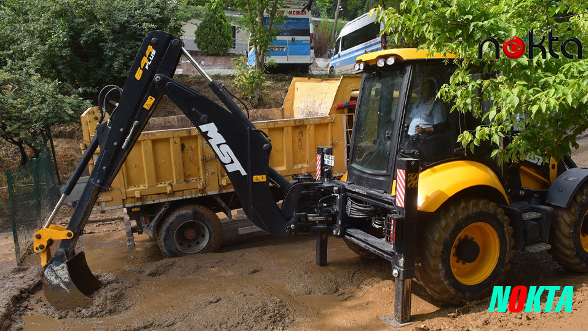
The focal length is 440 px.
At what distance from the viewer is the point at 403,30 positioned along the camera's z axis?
4.09 m

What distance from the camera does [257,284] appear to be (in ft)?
16.4

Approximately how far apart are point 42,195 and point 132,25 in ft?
21.7

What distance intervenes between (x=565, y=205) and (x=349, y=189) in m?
2.36

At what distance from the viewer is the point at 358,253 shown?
5517 mm

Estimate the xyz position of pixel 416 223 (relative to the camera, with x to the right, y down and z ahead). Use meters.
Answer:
(1.13, 0.53, 4.02)

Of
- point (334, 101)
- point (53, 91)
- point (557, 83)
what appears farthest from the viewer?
point (53, 91)

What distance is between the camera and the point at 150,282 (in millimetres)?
5143

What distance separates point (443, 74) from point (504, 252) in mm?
1875

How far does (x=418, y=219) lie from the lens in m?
4.23

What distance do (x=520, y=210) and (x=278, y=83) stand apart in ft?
41.8

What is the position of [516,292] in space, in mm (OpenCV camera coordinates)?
(2320, 1325, 4544)

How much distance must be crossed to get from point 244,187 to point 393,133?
1.64 metres

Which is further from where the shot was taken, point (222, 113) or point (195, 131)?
point (195, 131)

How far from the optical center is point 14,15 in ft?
40.1

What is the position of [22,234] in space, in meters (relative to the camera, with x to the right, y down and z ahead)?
(-3.88, 0.98, 6.35)

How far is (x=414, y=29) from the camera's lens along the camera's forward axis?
3.99m

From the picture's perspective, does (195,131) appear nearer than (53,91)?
Yes

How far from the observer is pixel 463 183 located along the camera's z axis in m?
4.09

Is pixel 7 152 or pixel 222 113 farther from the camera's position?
pixel 7 152

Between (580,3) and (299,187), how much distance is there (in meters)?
3.18

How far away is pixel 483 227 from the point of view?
4308 mm

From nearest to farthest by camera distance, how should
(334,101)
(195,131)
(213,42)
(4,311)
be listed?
1. (4,311)
2. (195,131)
3. (334,101)
4. (213,42)
